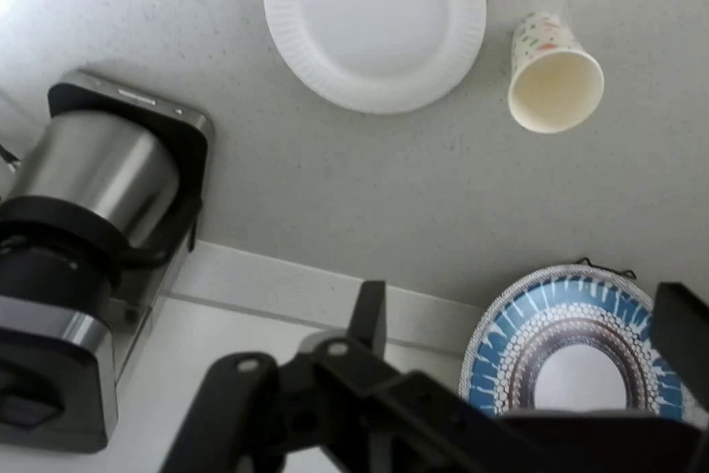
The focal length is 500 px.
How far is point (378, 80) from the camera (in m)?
0.56
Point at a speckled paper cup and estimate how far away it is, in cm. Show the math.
Pixel: (554, 89)
Edges: (510, 69), (604, 77)
Apparent size = √((604 - 510)² + (77 - 69)²) = 94 px
Real size ≈ 8.3 cm
Depth = focal length · real size / apparent size = 500 · 8.3 / 94 = 44.1 cm
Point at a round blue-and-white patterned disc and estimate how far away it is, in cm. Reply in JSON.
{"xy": [579, 376], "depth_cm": 79.3}
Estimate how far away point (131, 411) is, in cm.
65.6
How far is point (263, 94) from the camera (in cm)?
57.5
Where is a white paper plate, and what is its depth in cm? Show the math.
Pixel: (376, 40)
Edges: (282, 57), (476, 57)
Apparent size = 476 - 282 = 194 px
Real size ≈ 20.5 cm
Depth = focal length · real size / apparent size = 500 · 20.5 / 194 = 52.8 cm
